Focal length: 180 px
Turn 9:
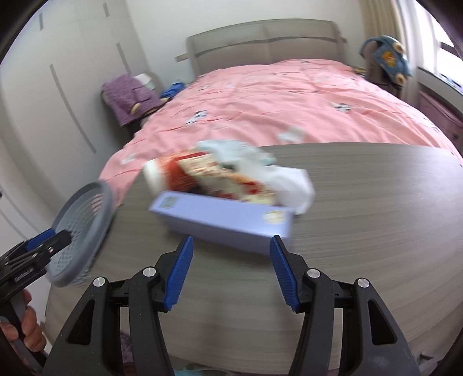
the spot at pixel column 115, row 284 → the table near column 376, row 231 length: 9 in
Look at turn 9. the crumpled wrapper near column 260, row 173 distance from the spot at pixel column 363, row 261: 6 in
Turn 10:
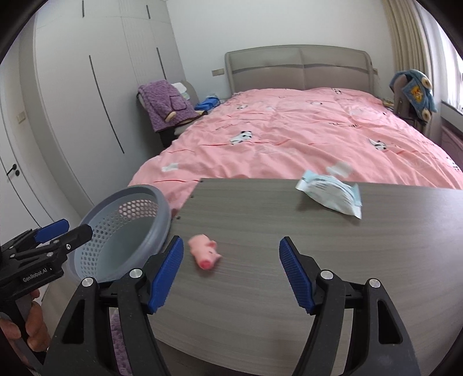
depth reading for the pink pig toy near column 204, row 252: 8 in
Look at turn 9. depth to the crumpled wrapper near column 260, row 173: 7 in
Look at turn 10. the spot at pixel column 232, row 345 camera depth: 5 in
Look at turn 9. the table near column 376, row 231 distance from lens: 6 in
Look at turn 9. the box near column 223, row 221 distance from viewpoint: 6 in
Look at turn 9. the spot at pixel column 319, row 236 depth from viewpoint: 7 in
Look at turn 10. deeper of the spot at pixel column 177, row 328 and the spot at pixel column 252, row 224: the spot at pixel column 252, row 224
